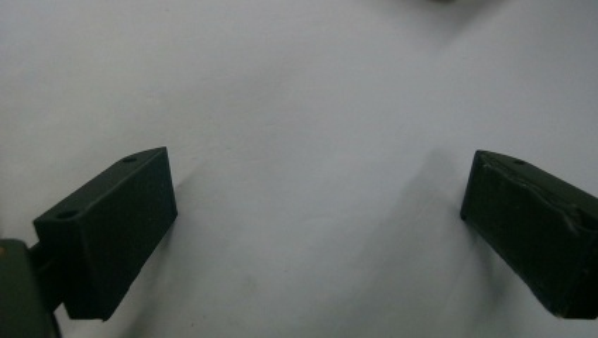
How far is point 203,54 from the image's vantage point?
0.124 meters

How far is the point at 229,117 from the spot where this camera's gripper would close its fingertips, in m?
0.041

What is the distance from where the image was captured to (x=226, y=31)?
12.9 cm

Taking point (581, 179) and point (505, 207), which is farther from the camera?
point (581, 179)

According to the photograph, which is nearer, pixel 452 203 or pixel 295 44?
pixel 452 203

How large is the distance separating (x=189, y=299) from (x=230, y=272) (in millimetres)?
13

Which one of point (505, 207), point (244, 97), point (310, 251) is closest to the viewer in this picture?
point (505, 207)

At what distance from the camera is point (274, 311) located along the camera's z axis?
0.280 ft

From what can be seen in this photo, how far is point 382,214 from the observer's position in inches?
3.85

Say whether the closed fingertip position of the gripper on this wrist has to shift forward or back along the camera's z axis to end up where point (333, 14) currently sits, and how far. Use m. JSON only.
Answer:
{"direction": "forward", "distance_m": 0.024}

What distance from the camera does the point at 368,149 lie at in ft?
0.353

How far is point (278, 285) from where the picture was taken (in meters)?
0.088

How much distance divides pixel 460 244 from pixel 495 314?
2.1cm

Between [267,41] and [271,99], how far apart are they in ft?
0.098

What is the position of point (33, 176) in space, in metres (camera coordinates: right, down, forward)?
(-0.088, 0.002, 0.101)

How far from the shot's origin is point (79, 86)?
0.381 ft

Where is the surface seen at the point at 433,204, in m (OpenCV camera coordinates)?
(0.044, 0.012, 0.100)

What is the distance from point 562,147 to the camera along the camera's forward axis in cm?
11.1

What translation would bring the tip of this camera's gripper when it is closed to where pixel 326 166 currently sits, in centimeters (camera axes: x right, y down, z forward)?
(-0.1, -0.3, -0.7)

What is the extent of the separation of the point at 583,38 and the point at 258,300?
0.174 meters

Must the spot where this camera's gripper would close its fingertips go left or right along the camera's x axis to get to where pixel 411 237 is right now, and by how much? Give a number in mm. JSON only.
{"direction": "right", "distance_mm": 25}

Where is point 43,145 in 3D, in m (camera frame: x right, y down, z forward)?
(-0.089, -0.008, 0.106)

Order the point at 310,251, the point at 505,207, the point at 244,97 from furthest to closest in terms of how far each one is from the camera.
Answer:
the point at 244,97 > the point at 310,251 > the point at 505,207

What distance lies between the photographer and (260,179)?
102mm

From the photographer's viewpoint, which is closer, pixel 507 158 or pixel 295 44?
pixel 507 158

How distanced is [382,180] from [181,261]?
0.068 m

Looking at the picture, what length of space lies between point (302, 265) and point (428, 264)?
38 mm
